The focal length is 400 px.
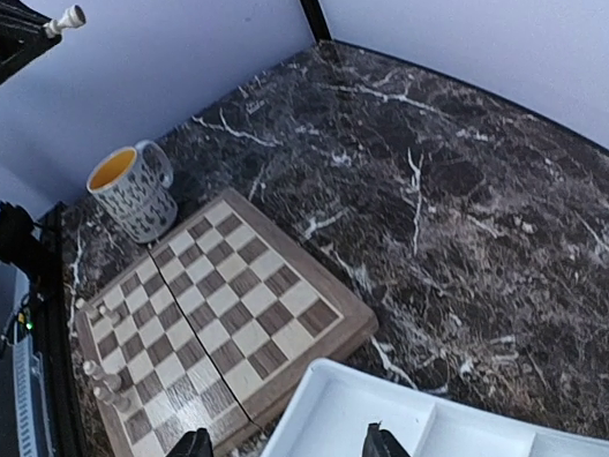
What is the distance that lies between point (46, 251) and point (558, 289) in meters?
0.749

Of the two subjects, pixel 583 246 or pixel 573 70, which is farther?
pixel 573 70

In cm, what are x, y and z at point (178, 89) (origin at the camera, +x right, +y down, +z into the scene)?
(-27.1, -30.5, 79.5)

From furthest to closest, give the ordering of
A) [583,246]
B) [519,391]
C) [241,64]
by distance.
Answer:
[241,64]
[583,246]
[519,391]

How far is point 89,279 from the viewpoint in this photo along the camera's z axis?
0.549 meters

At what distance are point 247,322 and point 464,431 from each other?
0.730ft

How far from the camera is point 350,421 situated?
30.0 cm

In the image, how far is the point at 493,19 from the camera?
0.463 meters

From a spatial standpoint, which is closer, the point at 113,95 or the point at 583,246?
the point at 583,246

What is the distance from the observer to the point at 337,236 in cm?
44.5

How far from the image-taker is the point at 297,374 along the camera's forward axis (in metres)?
0.323

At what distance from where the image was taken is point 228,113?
74.1 centimetres

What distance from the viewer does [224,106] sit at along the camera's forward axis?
0.766 metres

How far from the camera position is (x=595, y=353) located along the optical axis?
263mm

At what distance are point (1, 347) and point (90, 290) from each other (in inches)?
8.63

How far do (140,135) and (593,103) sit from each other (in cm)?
83.3

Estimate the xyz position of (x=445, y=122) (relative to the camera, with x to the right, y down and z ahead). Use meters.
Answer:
(0.197, -0.148, 0.516)

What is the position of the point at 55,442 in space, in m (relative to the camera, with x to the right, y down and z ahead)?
(-0.301, 0.258, 0.364)

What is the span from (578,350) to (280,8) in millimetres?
862

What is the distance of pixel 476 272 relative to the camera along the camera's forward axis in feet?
1.169

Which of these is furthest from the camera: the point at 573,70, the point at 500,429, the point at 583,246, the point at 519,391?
the point at 573,70

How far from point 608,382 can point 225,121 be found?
0.703m

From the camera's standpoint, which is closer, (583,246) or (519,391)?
(519,391)
